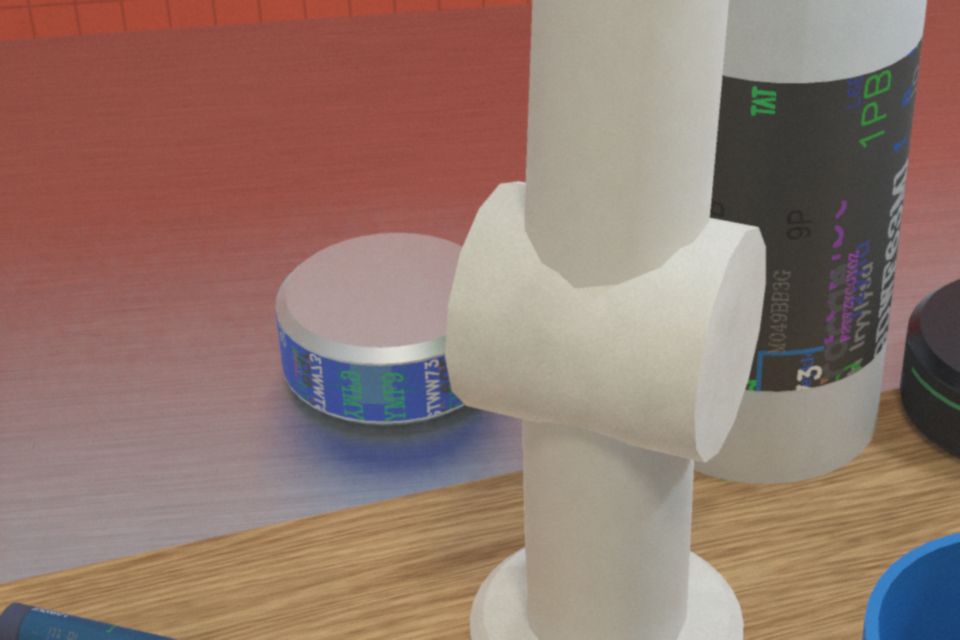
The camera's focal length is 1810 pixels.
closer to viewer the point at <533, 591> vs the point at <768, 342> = point at <533, 591>
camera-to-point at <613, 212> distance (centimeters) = 43
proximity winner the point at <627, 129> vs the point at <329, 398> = point at <627, 129>
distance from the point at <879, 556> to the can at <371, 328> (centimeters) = 19
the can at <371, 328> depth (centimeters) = 65
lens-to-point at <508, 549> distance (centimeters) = 60
